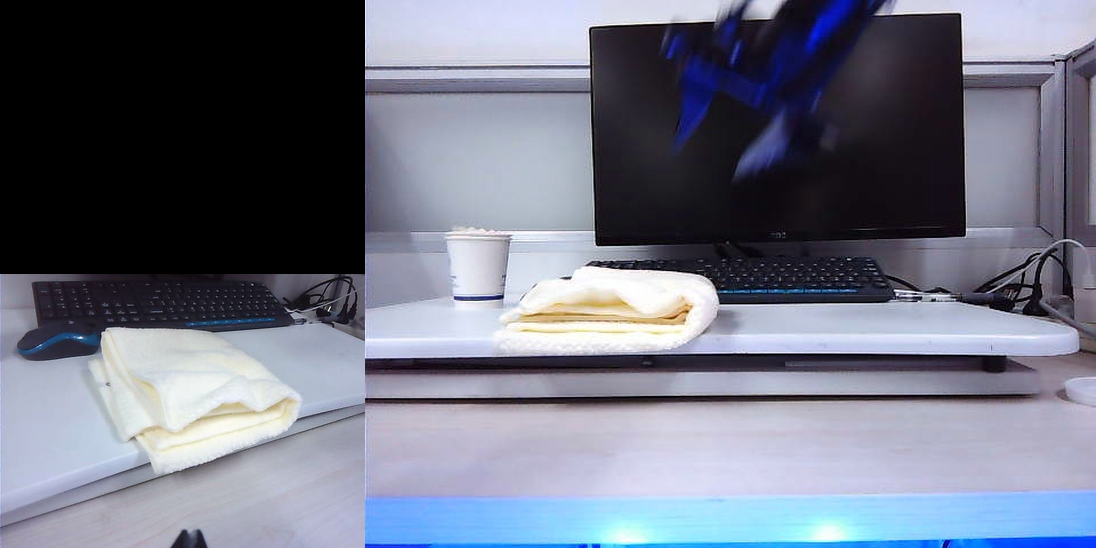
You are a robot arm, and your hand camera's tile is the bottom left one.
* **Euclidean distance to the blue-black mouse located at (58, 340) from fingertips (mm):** 360
